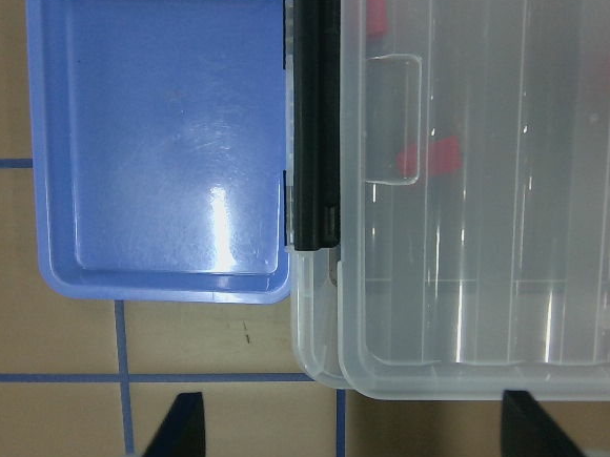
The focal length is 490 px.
Q: For the surface at (291, 400) and the surface at (346, 314), which is farther from the camera?
A: The surface at (291, 400)
Q: What is the Euclidean distance between the surface at (291, 400) and the surface at (596, 406) in cm?
A: 33.5 cm
Q: Compute the depth difference, the surface at (592, 408) minus the surface at (176, 419). Answer in cm.
A: 39.8 cm
Q: The surface at (230, 391) or the surface at (31, 24): which one is farther away from the camera?
A: The surface at (230, 391)
Q: What's the distance to the surface at (596, 406) from the camera position in cm?
A: 52.6 cm
